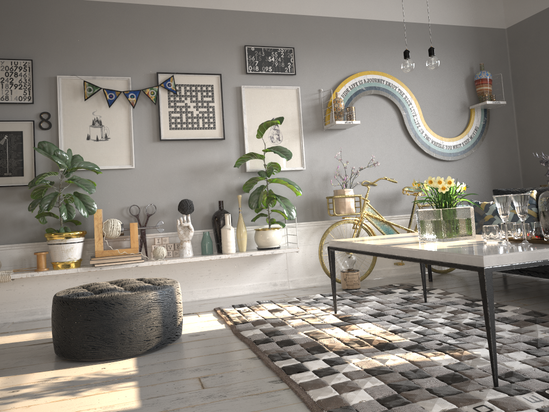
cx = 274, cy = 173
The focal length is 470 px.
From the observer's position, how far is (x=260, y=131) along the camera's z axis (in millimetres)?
4193

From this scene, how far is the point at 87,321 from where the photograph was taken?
8.09 feet

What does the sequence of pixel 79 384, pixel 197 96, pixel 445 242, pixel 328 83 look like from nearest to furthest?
pixel 79 384
pixel 445 242
pixel 197 96
pixel 328 83

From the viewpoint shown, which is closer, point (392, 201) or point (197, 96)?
point (197, 96)

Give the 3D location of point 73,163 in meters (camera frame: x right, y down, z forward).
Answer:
(-1.55, -0.08, 3.65)

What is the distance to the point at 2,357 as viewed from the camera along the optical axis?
106 inches

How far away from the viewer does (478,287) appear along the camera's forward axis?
12.6ft

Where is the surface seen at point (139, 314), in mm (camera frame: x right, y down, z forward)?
(-718, 751, 2527)

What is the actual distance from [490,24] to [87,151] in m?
4.51

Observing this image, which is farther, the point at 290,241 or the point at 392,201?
the point at 392,201

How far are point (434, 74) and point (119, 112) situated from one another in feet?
10.7

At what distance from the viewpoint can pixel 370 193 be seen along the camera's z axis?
4.72 m

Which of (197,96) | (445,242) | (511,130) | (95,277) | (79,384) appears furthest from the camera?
(511,130)

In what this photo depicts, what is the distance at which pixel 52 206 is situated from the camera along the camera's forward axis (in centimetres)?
340

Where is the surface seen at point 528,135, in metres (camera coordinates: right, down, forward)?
(2.78, -0.42, 5.19)

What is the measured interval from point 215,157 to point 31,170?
1.50m

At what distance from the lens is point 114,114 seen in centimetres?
403

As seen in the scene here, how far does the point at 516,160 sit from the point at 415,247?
3666 mm

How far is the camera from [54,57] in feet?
12.9

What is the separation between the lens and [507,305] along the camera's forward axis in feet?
10.1

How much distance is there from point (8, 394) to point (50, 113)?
2.41 meters

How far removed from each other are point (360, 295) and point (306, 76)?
214 cm

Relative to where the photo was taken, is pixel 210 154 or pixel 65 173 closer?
pixel 65 173
